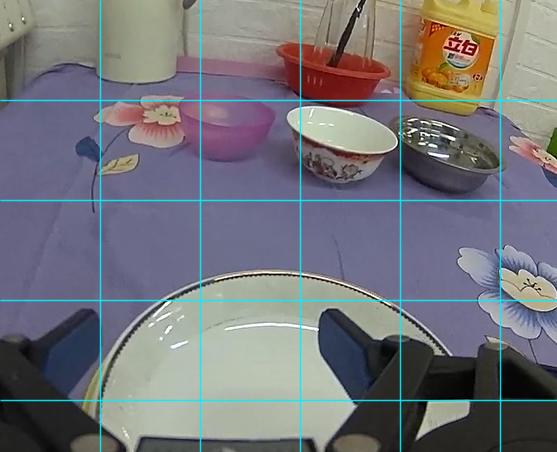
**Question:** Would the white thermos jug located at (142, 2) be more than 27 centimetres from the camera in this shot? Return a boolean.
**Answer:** true

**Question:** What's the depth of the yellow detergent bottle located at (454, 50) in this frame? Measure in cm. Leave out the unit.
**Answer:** 68.8

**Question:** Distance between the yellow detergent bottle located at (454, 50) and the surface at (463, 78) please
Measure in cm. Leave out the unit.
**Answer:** 5.4

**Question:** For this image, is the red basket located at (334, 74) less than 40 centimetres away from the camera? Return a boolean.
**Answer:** false

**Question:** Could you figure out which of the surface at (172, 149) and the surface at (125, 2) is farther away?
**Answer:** surface at (125, 2)

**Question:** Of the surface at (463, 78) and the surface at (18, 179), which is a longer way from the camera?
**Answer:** surface at (463, 78)

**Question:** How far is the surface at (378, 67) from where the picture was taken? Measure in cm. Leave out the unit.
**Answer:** 68.6

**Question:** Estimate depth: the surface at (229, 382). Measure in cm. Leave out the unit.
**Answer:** 21.1

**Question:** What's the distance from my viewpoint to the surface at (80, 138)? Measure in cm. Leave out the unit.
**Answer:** 43.6

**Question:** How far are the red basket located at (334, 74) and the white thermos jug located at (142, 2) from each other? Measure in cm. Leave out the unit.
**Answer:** 29.3

